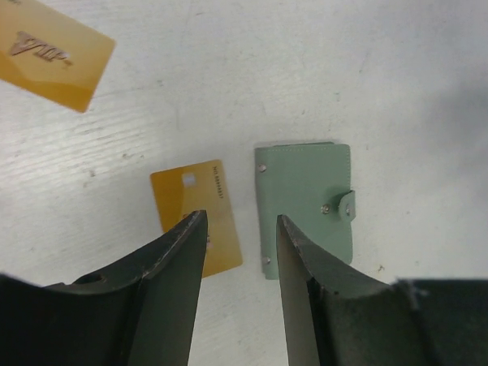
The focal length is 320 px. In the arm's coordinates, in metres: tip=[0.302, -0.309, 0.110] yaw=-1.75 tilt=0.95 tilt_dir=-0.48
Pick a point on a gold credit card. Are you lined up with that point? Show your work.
Gold credit card: pixel (47, 53)
Going straight down, the gripper lands at: (197, 206)
Offset right in the image ~ -0.098 m
Offset up in the image ~ 0.097 m
Image right, in the arm's axes = (cos(yaw), sin(yaw)) = (cos(-1.75), sin(-1.75)) = (-0.178, -0.984)
Image up, in the arm's axes = (-sin(yaw), cos(yaw)) = (0.984, -0.178)
Move = offset right * image right + offset up * image up = -0.098 * (-0.178, -0.984) + 0.097 * (0.984, -0.178) = (0.113, 0.079) m
Goal = tip + move = (0.302, -0.309) + (0.113, 0.079) = (0.415, -0.230) m
Distance to move = sqrt(0.113**2 + 0.079**2) = 0.138 m
Lined up (within 0.02 m)? 0.138 >= 0.02, so no
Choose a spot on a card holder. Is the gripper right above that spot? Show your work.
Card holder: pixel (304, 178)
Going straight down, the gripper lands at: (197, 206)
Offset right in the image ~ 0.083 m
Offset up in the image ~ 0.022 m
Image right, in the arm's axes = (cos(yaw), sin(yaw)) = (cos(-1.75), sin(-1.75)) = (-0.178, -0.984)
Image up, in the arm's axes = (-sin(yaw), cos(yaw)) = (0.984, -0.178)
Move = offset right * image right + offset up * image up = 0.083 * (-0.178, -0.984) + 0.022 * (0.984, -0.178) = (0.007, -0.086) m
Goal = tip + move = (0.302, -0.309) + (0.007, -0.086) = (0.309, -0.395) m
Distance to move = sqrt(0.007**2 + (-0.086)**2) = 0.086 m
Lined up (within 0.02 m)? 0.086 >= 0.02, so no
